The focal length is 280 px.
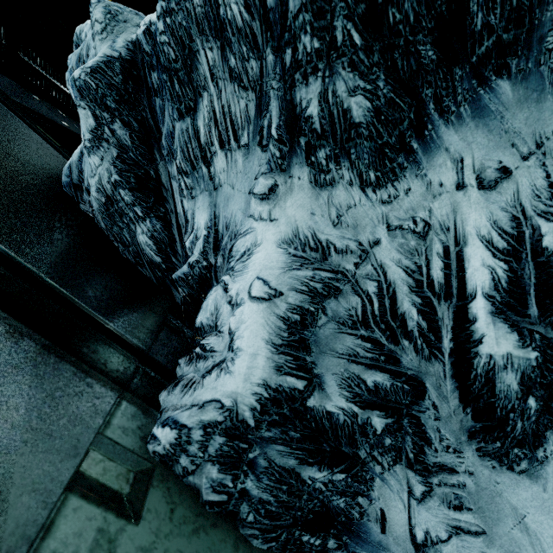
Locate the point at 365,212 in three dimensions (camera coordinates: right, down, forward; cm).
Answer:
(28, -20, 88)

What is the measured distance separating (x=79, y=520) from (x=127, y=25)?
6.41 ft

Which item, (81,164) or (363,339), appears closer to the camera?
(363,339)

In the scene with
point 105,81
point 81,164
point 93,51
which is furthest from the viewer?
point 81,164

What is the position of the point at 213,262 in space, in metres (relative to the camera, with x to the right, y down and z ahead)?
(-0.28, -0.06, 1.23)

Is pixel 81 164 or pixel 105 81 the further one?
pixel 81 164

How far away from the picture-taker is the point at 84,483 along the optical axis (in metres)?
0.55

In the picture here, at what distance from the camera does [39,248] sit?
1.02m

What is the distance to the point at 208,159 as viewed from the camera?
1134 mm

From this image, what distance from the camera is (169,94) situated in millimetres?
1112

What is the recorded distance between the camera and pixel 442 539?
32.5 inches

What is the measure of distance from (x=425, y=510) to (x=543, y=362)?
56 cm

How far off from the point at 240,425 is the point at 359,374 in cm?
36

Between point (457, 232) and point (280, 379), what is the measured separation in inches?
26.3

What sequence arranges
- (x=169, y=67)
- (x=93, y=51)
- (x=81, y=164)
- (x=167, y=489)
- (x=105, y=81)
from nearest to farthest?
(x=167, y=489), (x=169, y=67), (x=105, y=81), (x=93, y=51), (x=81, y=164)

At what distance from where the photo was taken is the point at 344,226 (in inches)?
34.9

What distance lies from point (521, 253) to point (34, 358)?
130cm

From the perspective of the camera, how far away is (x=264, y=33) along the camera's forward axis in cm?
83

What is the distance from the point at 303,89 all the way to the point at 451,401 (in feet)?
3.37

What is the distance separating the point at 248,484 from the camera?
29.1 inches

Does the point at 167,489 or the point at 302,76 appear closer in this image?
the point at 167,489

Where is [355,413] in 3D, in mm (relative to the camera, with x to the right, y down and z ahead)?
(225, 391, 789)

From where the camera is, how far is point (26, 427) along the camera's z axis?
55 cm
